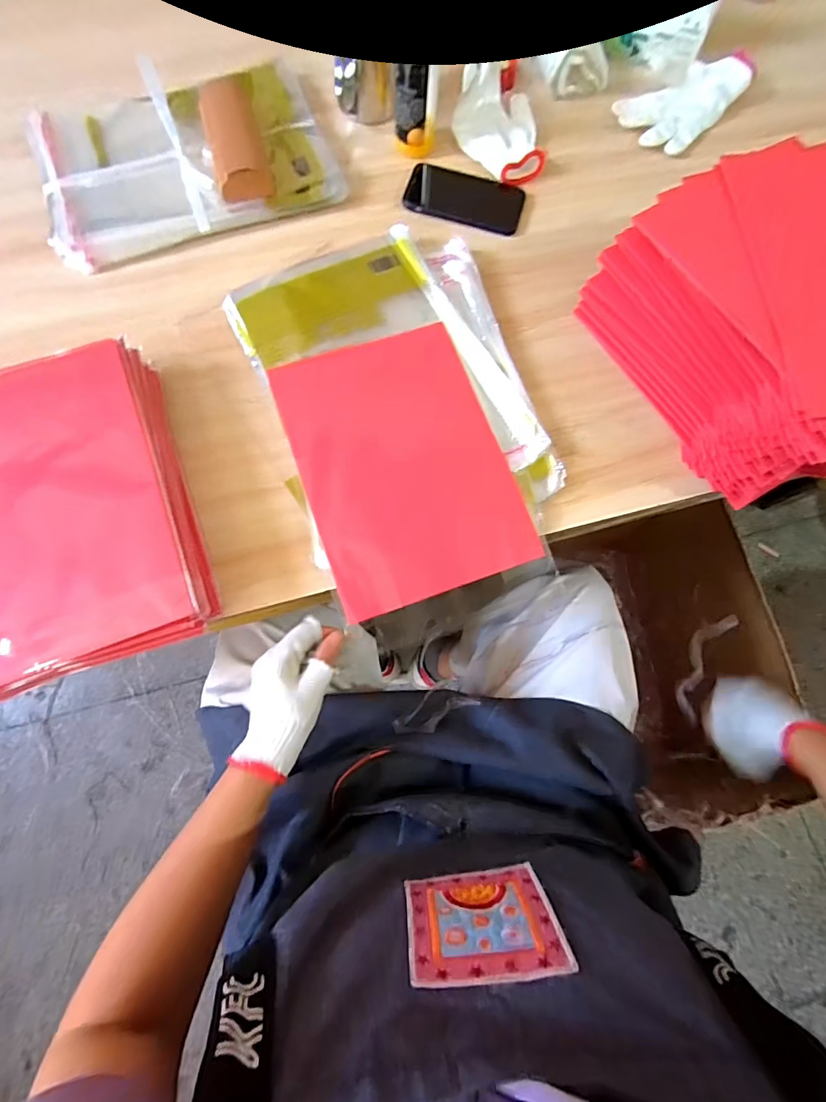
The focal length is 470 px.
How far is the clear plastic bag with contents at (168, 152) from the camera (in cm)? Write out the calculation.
Opposite edges: (41, 188), (310, 111)
Real span: about 34.4 cm
Span in the image = sqrt((310 - 41)^2 + (188 - 111)^2) = 280 px
Depth = focal length * real span / span in the image = 470 * 34.4 / 280 = 57.7 cm
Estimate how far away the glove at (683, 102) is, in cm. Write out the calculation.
Opposite edges: (623, 128), (751, 64)
Real span: about 19.6 cm
Span in the image = sqrt((751 - 623)^2 + (128 - 64)^2) = 143 px
Depth = focal length * real span / span in the image = 470 * 19.6 / 143 = 64.4 cm
